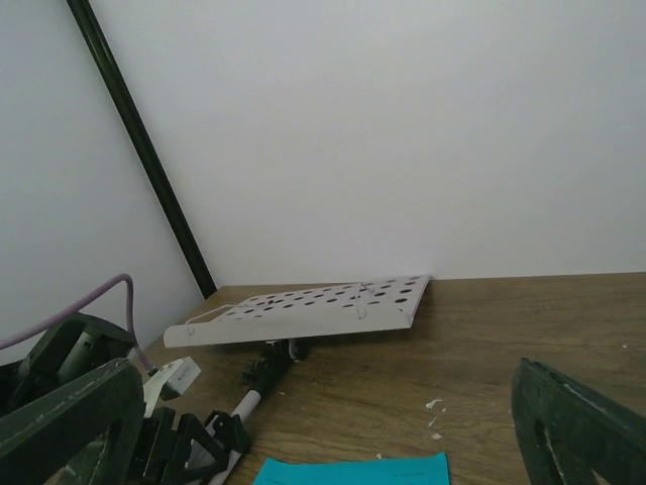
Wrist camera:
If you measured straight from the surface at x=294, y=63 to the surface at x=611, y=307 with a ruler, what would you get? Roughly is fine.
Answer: 59 cm
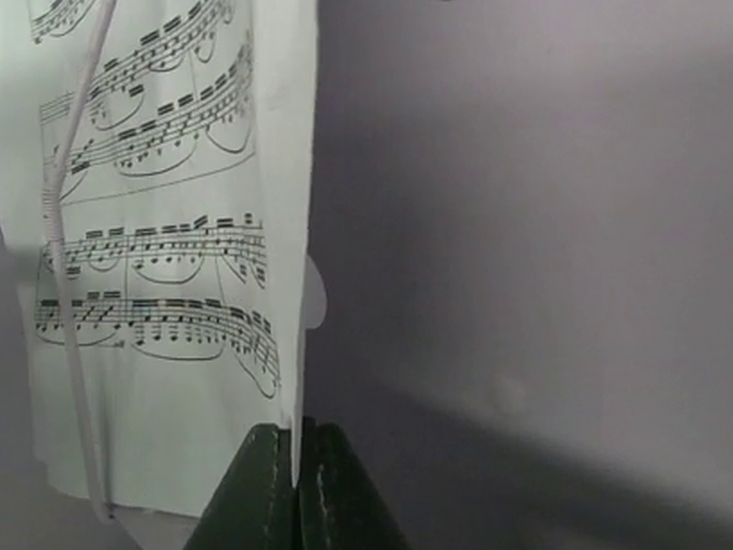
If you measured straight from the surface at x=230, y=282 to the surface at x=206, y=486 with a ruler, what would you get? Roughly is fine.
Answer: 5 cm
